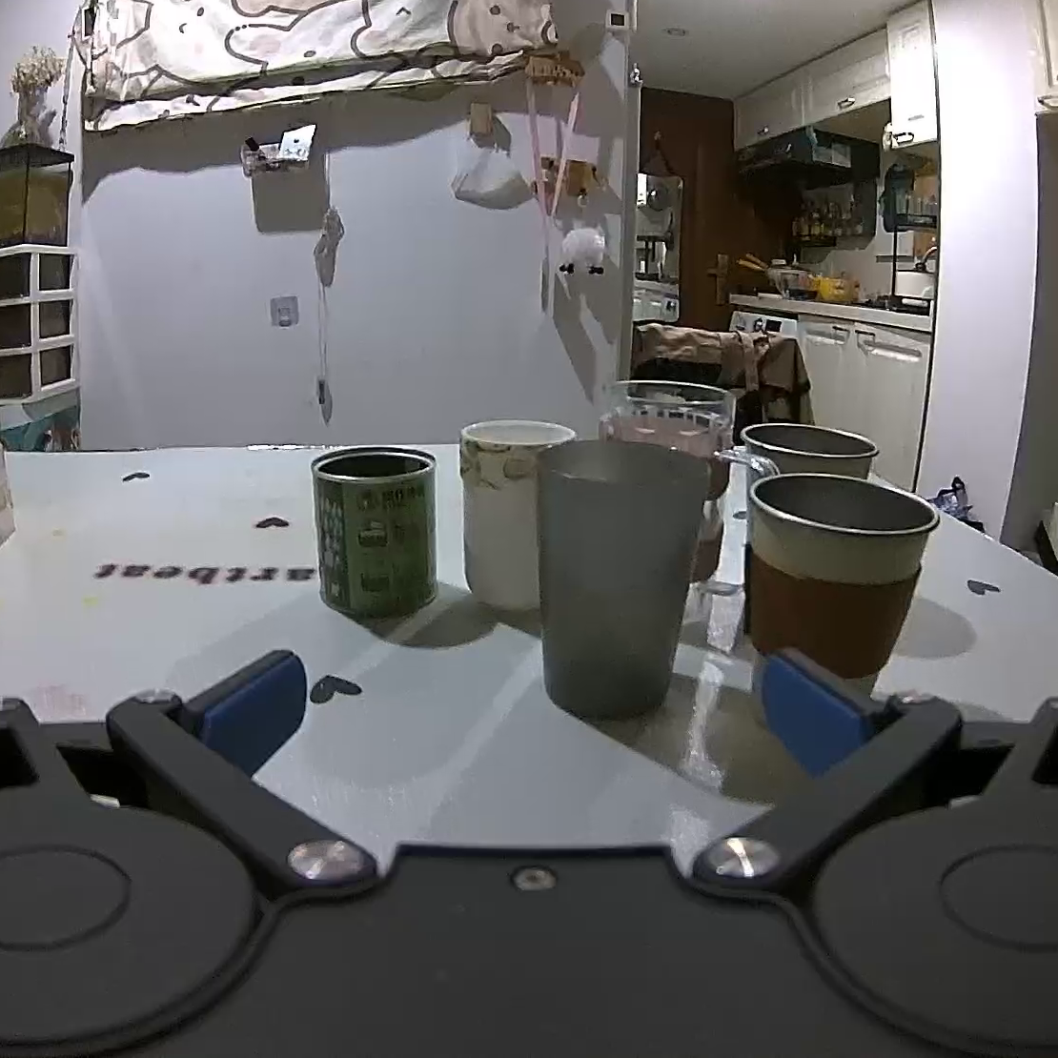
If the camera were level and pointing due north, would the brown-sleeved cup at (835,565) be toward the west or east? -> east
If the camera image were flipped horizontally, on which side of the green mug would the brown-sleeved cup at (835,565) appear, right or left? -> left
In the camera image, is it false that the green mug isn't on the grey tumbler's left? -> yes
